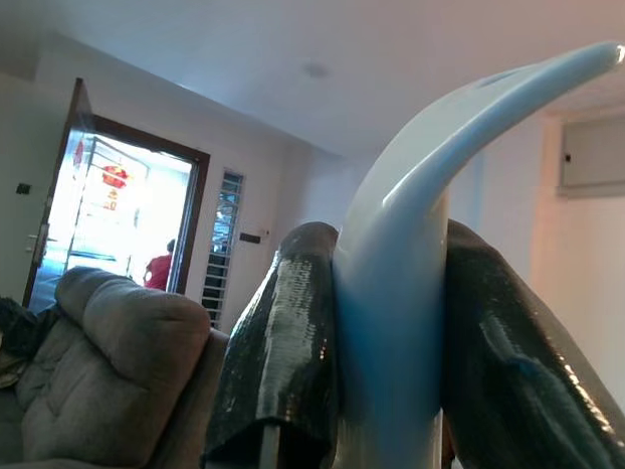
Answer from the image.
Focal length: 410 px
**Estimate depth: the spot at (458, 295). Use mm. Return JSON.**
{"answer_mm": 66}

**From the camera, how far is the spot at (134, 402)? Use mm. Return JSON.**
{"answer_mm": 893}

**Tell me the distance from the viewpoint to the spot at (465, 145). Use mm. Return JSON.**
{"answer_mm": 61}

**the depth at the spot at (436, 248)? Use mm. Return JSON.**
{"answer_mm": 67}

**What depth does the camera see the spot at (385, 217) at? Use mm. Return JSON.**
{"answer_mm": 65}

**What's the depth of the spot at (497, 129) in this frame? Use mm. Return JSON.**
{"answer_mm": 61}

**What's the distance to the spot at (55, 426) from the camera position? Use mm. Return JSON.**
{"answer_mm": 1002}

**Measure how far the spot at (465, 145) and the spot at (55, 426) are from each other. Use mm. Return JSON.**
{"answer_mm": 1243}

